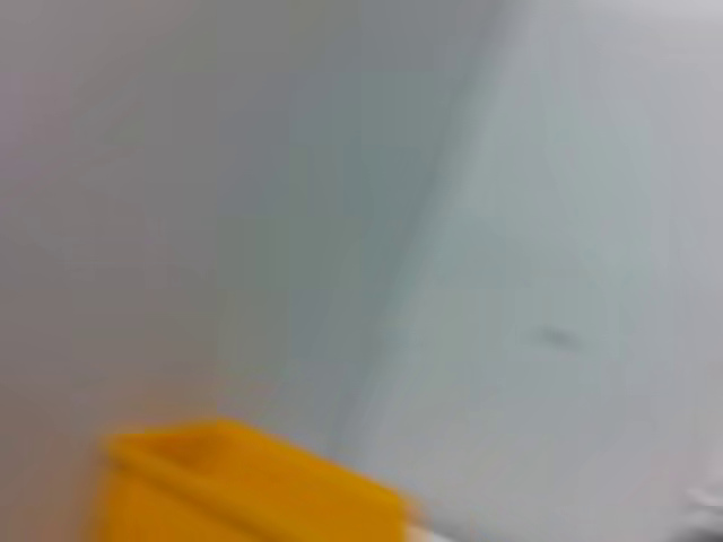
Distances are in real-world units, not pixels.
Based on this photo, what's the distance between pixel (x=612, y=250) and pixel (x=306, y=142)? It's about 42.3 cm.
Which is at less depth: pixel (x=652, y=285) or pixel (x=18, y=209)? Looks like pixel (x=18, y=209).
distance camera pixel (x=612, y=250) Roughly 80.4 cm from the viewpoint.
